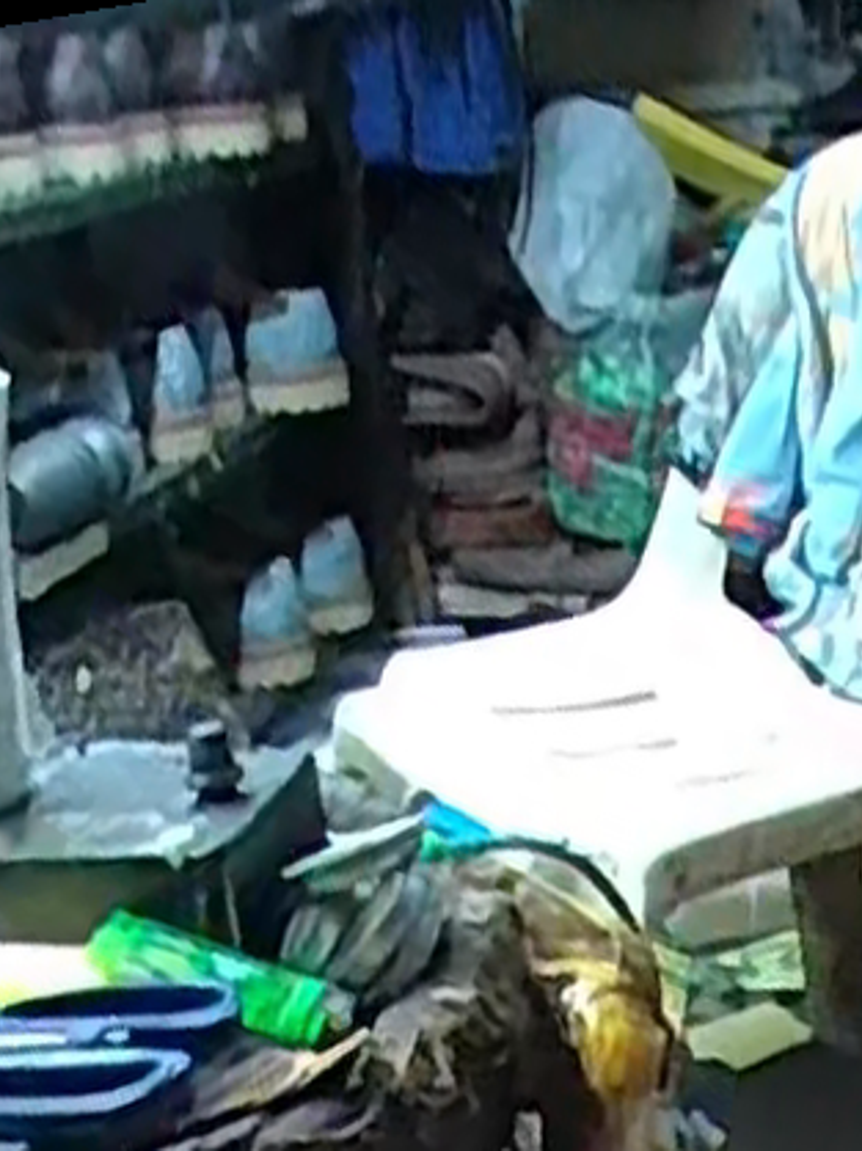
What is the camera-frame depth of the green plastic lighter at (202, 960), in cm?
55.6
